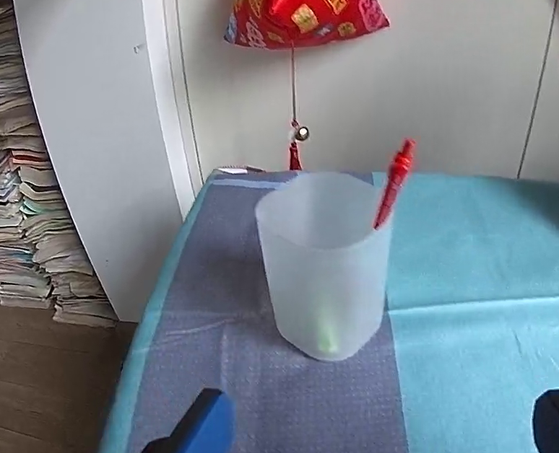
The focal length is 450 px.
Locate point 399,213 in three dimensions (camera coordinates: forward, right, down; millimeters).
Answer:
(393, 109, -13)

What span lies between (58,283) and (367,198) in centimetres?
97.6

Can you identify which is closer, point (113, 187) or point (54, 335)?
point (113, 187)

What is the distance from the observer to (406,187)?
16.74 inches

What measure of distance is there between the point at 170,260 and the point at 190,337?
3.54 inches

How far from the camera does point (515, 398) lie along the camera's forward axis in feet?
0.757

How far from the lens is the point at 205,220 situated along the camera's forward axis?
1.341 feet

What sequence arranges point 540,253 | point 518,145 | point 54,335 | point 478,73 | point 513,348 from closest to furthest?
point 513,348 → point 540,253 → point 478,73 → point 518,145 → point 54,335

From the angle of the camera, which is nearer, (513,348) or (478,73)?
(513,348)

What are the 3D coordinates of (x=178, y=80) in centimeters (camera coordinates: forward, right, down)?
(64.5, -16.2, -22.2)

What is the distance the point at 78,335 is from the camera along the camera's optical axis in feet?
3.327

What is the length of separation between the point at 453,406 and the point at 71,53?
65.2 cm

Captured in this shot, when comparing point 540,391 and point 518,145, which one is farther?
point 518,145

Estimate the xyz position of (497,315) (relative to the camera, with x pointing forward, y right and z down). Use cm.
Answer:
(28.4, 15.4, 6.3)

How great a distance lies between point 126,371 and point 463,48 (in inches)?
21.96

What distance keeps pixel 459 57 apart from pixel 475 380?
47.2cm

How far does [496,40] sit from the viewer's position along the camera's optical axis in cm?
52.3

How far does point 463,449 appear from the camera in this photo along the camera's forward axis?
21.1cm

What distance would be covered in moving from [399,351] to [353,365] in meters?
0.033

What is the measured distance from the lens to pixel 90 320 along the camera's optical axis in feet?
3.406

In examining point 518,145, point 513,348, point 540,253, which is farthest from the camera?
point 518,145

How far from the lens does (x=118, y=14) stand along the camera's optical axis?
53.0 cm

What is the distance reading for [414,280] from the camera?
12.71 inches
